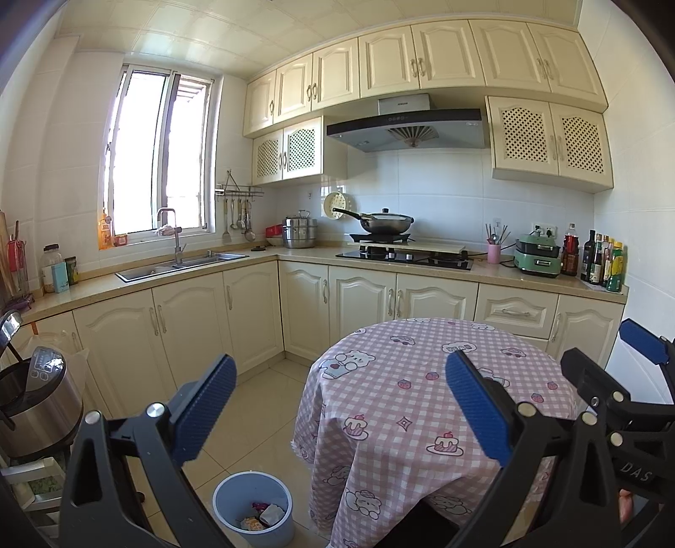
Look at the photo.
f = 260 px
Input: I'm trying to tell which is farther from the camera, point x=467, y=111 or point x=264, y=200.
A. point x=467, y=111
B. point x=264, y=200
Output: B. point x=264, y=200
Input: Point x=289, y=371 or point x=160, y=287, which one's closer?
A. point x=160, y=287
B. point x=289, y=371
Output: A. point x=160, y=287
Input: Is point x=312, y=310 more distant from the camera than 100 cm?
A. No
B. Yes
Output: B. Yes
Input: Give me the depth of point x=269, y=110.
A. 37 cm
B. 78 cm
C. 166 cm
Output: C. 166 cm
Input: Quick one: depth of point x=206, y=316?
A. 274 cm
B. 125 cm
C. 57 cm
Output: B. 125 cm
